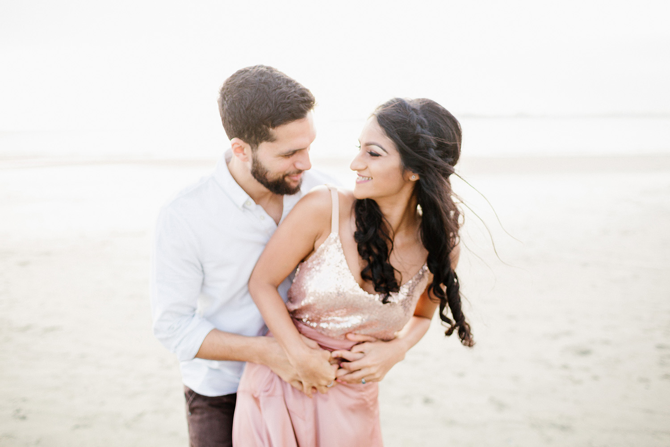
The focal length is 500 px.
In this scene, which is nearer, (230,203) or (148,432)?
(230,203)

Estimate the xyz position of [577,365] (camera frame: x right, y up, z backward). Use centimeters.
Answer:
(214, -125, -443)

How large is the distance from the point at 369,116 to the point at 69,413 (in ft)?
11.0

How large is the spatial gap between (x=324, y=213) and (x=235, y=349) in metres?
0.70

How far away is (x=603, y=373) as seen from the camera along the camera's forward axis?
4.29m

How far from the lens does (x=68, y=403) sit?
3.98m

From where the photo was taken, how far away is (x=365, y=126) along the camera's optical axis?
2197mm

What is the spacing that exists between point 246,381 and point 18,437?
2.49m

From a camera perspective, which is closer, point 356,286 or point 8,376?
point 356,286

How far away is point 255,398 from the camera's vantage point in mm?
2104

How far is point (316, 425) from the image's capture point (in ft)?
7.05

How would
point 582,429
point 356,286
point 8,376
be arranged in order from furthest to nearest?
point 8,376 > point 582,429 > point 356,286

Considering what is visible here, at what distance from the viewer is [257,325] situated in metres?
2.36

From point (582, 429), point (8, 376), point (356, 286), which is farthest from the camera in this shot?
point (8, 376)

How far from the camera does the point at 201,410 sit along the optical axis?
7.80 ft

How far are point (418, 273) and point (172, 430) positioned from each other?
8.32 feet

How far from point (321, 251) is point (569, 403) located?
9.50 feet

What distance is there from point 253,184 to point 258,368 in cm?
82

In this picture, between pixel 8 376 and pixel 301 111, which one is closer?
pixel 301 111

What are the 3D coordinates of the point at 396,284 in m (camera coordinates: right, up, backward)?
(0.26, -0.26, -2.13)

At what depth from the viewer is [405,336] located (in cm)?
234

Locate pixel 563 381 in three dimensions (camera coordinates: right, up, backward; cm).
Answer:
(191, -132, -420)

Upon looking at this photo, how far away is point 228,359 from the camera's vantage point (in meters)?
2.18
